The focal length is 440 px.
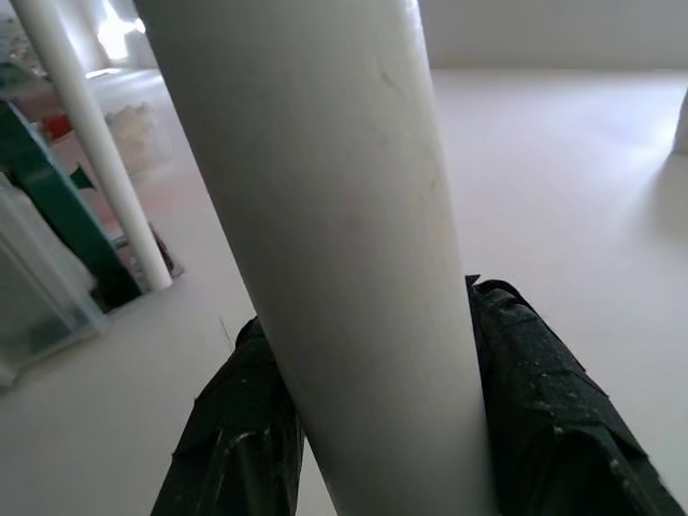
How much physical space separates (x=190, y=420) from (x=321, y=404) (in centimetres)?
1.9

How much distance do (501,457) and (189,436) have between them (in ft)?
0.143

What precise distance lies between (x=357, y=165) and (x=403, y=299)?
0.059 feet

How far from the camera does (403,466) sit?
0.063 meters

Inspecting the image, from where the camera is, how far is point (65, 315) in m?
0.618

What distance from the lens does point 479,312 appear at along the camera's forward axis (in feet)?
0.241

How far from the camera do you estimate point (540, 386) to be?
0.058 m

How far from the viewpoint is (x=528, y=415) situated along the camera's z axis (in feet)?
0.187

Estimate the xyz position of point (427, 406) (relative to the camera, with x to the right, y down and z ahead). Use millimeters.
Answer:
(11, 22, 61)

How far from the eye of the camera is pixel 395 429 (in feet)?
0.199

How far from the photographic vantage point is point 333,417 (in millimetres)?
61

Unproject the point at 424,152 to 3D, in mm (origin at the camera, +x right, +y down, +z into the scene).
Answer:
(10, -12, 54)

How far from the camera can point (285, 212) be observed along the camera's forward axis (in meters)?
0.054

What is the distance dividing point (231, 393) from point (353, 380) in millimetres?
17

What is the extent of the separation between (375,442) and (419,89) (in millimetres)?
48

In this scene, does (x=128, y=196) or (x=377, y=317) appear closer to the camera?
(x=377, y=317)

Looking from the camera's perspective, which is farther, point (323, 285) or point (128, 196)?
point (128, 196)

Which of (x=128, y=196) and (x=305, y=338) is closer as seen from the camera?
(x=305, y=338)

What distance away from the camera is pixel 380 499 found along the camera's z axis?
0.214ft

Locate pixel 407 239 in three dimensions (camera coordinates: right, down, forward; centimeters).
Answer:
(0.8, -0.2, 5.4)
